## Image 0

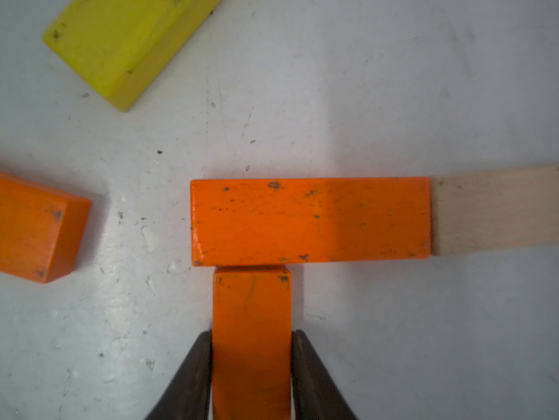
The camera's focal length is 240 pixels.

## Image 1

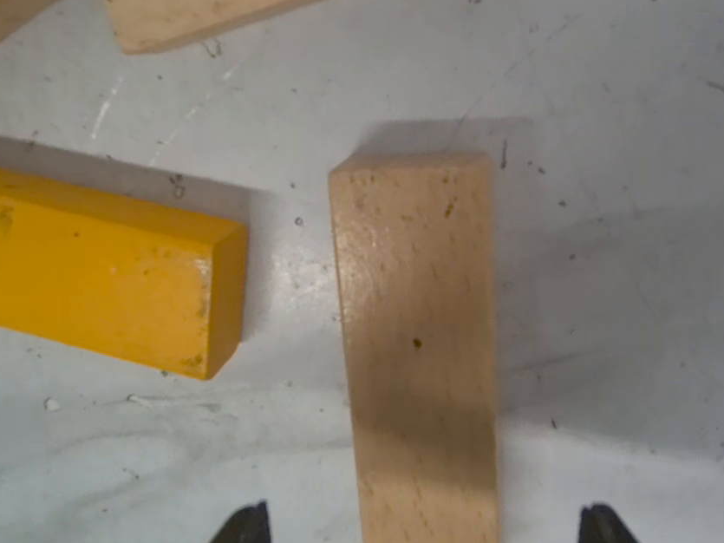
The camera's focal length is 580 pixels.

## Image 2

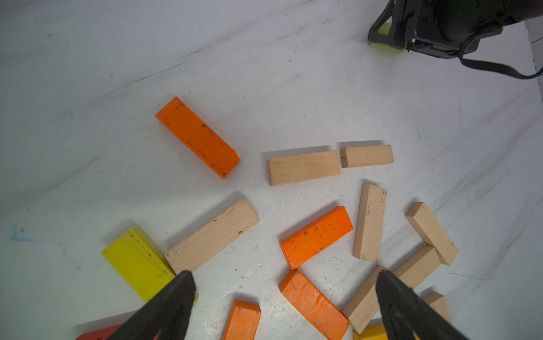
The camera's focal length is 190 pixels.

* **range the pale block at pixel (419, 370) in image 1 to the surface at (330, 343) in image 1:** 2.6 cm
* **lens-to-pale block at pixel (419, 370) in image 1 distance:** 11.2 cm
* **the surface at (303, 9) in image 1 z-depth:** 10.9 cm
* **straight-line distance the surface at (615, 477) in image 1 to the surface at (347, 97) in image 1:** 9.3 cm
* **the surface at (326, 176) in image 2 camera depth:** 23.3 cm
